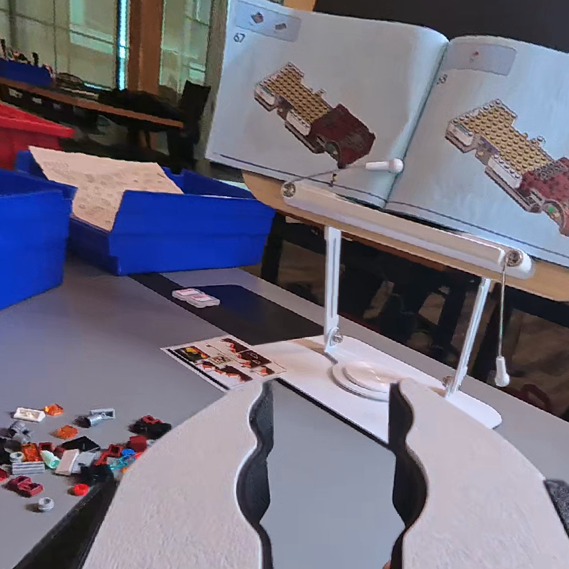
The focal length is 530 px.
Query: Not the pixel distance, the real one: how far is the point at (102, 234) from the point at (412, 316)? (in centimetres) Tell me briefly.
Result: The distance from the point at (102, 234) to the point at (412, 316) is 166.7 centimetres.
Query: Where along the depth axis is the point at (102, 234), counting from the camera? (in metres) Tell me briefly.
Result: The point at (102, 234) is at a depth of 0.675 metres.
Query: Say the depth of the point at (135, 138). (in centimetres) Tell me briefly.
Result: In this image, the depth of the point at (135, 138) is roughly 378.8 centimetres.
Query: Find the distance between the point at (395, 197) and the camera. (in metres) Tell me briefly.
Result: The range from the camera to the point at (395, 197) is 0.429 metres.
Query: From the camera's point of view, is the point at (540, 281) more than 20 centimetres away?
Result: Yep
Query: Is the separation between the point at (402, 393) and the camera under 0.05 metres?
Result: Nope
